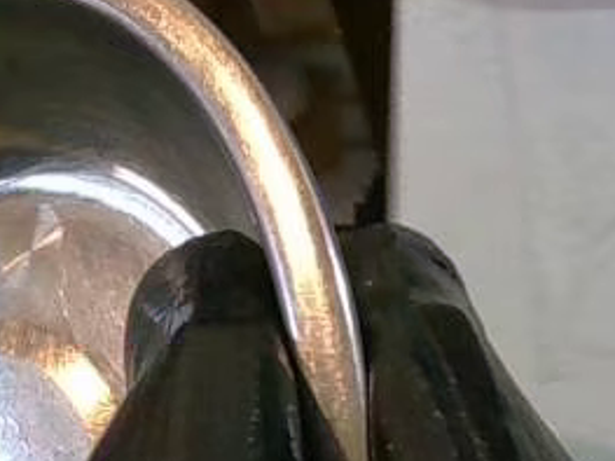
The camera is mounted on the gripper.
| farther item, point (258, 284) vs point (609, 1) | Point (609, 1). |
| point (213, 106) distance from viewpoint | 8.9 centimetres. |
| straight-line distance point (225, 352) to point (258, 284) | 1.0 centimetres. |
| dist point (609, 1) to point (87, 394) | 17.5 centimetres. |
| point (225, 352) camera distance | 7.0 centimetres. |
| point (192, 80) observed depth | 9.1 centimetres. |
